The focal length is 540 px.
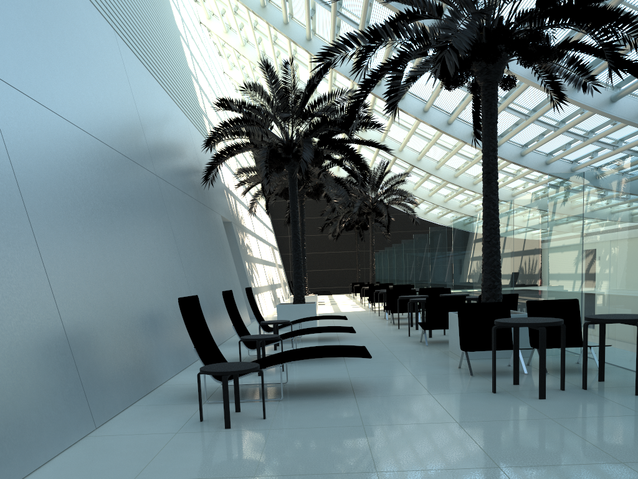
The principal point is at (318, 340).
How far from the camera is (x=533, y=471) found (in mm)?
3544

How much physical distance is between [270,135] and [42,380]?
36229mm

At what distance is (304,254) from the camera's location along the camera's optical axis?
65.0ft

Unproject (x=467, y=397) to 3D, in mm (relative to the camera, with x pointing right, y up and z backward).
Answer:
(1552, -594, -5672)

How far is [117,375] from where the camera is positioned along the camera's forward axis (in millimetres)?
5776

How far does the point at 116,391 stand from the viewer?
223 inches

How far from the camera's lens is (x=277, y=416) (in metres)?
5.20

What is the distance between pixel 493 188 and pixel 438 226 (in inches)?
1221

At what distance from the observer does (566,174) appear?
7754mm

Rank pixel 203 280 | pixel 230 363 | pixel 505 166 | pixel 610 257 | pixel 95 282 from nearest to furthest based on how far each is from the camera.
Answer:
pixel 230 363 < pixel 95 282 < pixel 610 257 < pixel 203 280 < pixel 505 166

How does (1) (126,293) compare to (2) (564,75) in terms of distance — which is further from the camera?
(2) (564,75)

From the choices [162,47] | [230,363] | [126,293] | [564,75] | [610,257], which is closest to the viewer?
[230,363]

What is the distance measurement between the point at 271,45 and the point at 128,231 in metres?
18.1

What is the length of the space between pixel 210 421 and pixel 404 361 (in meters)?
3.84

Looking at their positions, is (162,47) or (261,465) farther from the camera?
(162,47)

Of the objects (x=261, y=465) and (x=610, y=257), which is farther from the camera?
(x=610, y=257)

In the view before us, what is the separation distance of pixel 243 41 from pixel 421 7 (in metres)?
19.3

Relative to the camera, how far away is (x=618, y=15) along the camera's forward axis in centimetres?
774

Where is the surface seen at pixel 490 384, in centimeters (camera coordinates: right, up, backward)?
(198, -51, -627)

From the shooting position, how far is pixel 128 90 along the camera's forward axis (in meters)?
9.27

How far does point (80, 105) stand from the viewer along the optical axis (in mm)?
6774

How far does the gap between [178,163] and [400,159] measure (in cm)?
1602

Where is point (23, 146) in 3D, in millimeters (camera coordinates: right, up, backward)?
(-2738, 1797, -5042)
